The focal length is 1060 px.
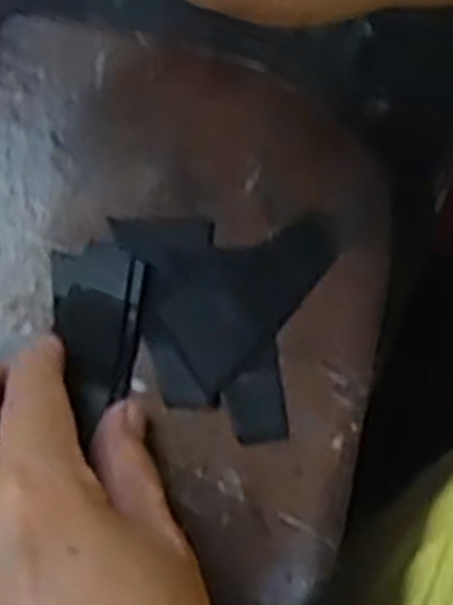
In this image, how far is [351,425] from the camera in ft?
1.082

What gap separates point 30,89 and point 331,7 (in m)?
0.135

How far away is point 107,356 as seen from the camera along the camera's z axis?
0.333 metres

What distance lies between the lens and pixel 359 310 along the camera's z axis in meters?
0.348

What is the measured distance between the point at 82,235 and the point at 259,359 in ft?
0.242

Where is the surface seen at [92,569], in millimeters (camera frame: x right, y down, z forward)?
(-31, 62, 245)

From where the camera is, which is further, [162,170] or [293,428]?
[162,170]

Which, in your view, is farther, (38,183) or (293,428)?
(38,183)

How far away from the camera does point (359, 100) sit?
394 mm

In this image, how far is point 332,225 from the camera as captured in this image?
1.173 ft

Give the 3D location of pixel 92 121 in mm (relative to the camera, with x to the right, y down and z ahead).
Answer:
(-48, -64, 376)

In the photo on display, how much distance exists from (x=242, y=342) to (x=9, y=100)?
128mm

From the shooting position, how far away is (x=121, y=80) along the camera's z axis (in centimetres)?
38.2

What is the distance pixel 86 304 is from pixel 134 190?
47mm

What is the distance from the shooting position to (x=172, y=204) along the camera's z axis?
0.360m

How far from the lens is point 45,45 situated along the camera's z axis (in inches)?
15.40

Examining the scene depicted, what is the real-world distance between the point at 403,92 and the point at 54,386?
18.5 cm

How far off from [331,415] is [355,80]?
0.450 feet

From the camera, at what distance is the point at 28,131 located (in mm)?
375

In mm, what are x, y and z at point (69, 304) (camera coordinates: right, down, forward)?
(-51, 1, 343)
